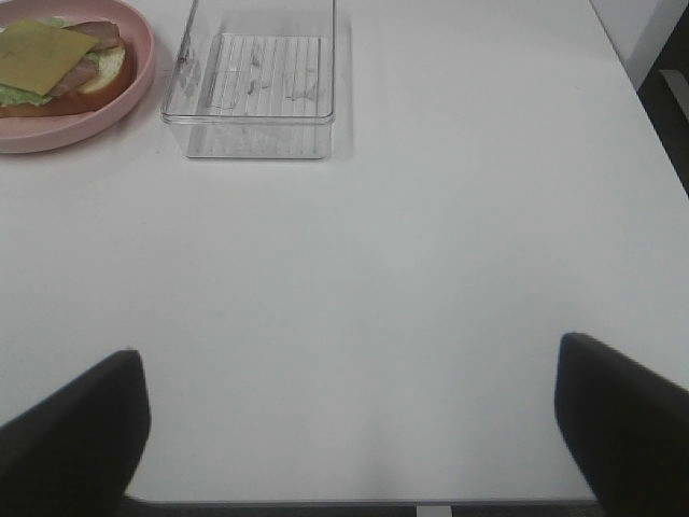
the plate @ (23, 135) z-depth ... 42.2 cm
the plate side-to-side offset from the jaws ... left by 24.3 cm
